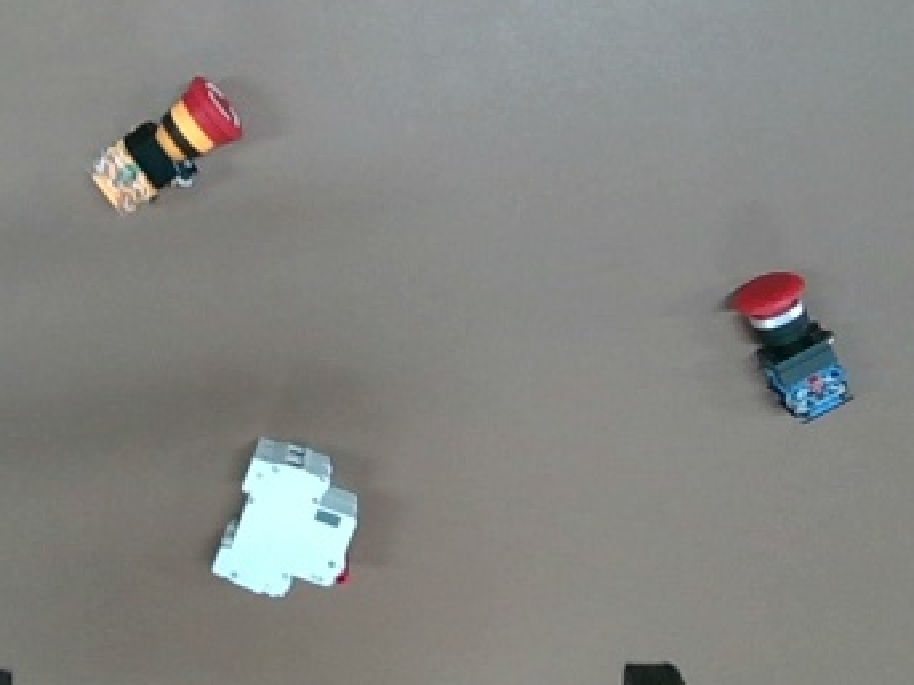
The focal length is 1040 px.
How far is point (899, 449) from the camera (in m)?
0.599
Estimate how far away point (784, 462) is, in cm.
60.0
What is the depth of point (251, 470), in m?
0.569
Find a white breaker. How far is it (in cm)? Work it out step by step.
Pixel: (281, 521)
Edge pixels: (267, 595), (320, 455)
Apparent size = √((320 - 267)² + (595 - 455)²) = 150 px
Actual size ≈ 8.4 cm
Depth = focal length × actual size / apparent size = 1040 × 8.4 / 150 = 58.2 cm
